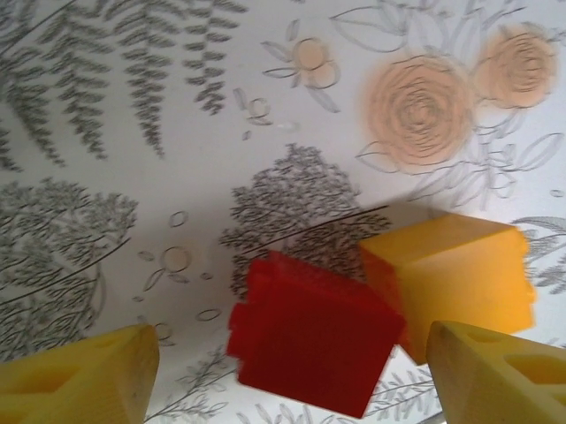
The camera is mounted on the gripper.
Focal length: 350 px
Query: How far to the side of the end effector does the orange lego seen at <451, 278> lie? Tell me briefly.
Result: Something like 4.6 centimeters to the right.
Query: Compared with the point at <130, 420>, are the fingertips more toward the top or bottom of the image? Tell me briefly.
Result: The fingertips are nearer the top of the image than the point at <130, 420>.
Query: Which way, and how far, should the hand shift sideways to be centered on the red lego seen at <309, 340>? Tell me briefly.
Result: 0.5 centimeters to the right.
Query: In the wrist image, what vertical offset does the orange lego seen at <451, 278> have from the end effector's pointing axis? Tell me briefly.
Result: Shift 1.1 centimeters up to line up.
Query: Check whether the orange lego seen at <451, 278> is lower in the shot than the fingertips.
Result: No.
